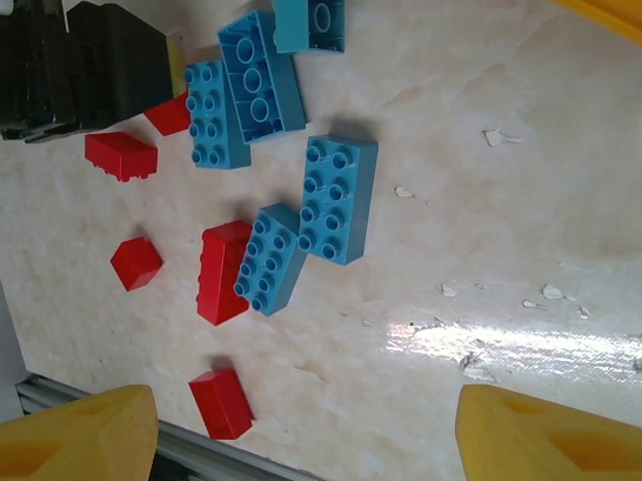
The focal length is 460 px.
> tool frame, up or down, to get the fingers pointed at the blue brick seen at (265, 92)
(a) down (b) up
b
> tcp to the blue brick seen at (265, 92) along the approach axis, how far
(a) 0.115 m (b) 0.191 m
b
